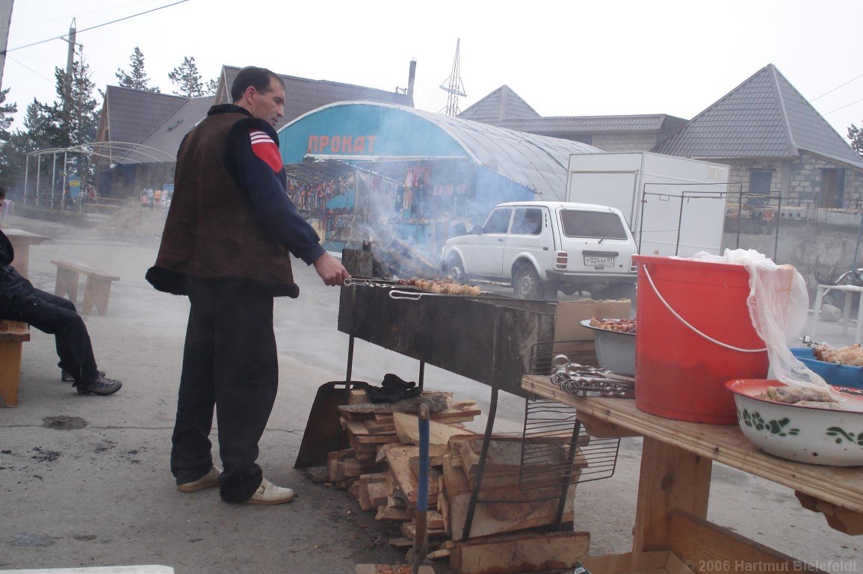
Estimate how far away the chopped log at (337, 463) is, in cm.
400.4
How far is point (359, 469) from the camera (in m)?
3.863
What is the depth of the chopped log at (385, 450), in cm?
368.6
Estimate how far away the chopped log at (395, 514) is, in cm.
336.9
